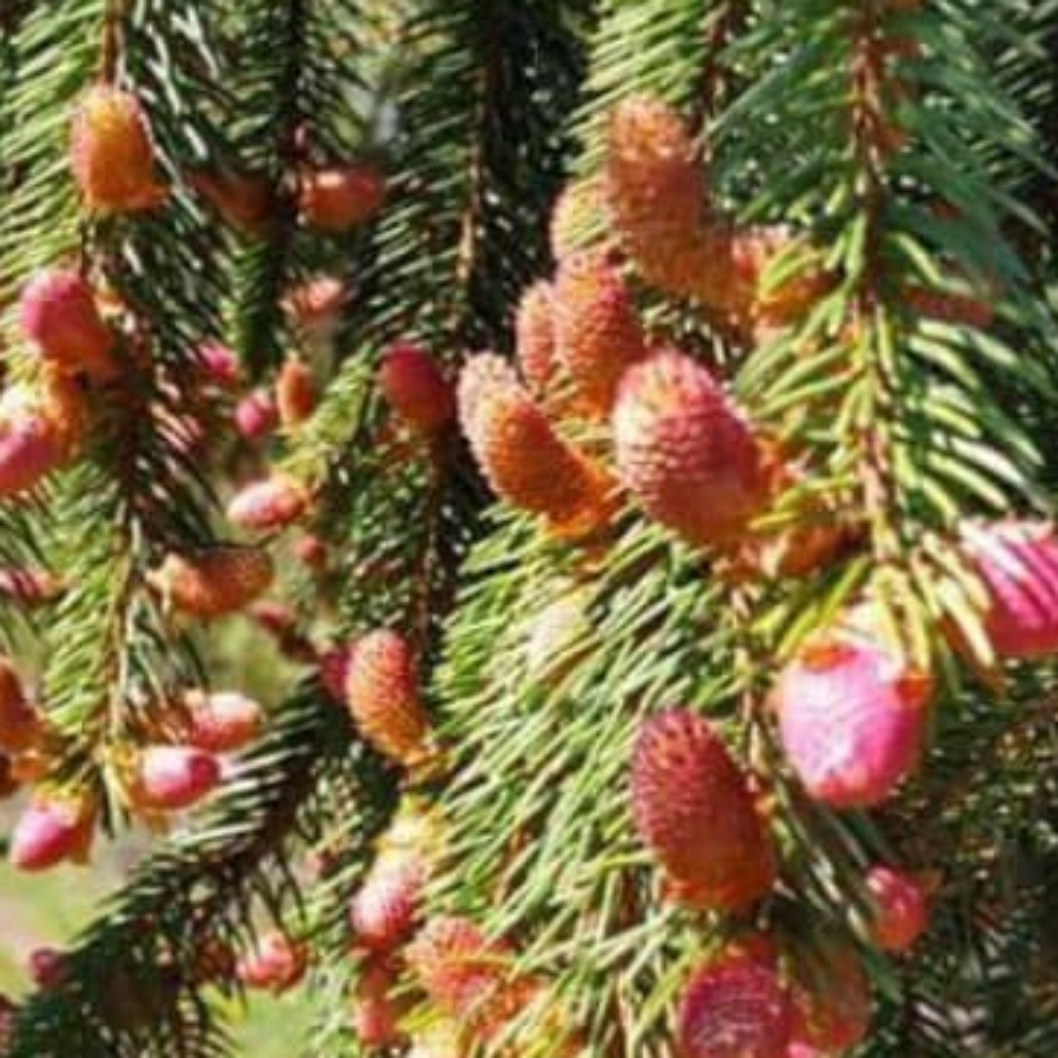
I'd like the distance from the camera to the pink cone near (851, 717). Answer in metres.
0.256m

How much distance lies between the pink cone near (851, 717) and the spot at (849, 352), point to point in metres?
0.049m

What depth would a depth sensor at the camera report for the spot at (907, 30) in metres?
0.302m

Which is further into the scene, the spot at (121, 466) or the spot at (606, 1009)?
the spot at (121, 466)

The spot at (849, 352) — depth in metres?
0.285m

dist the spot at (121, 466) to the spot at (606, 1009) in metres?
0.201m

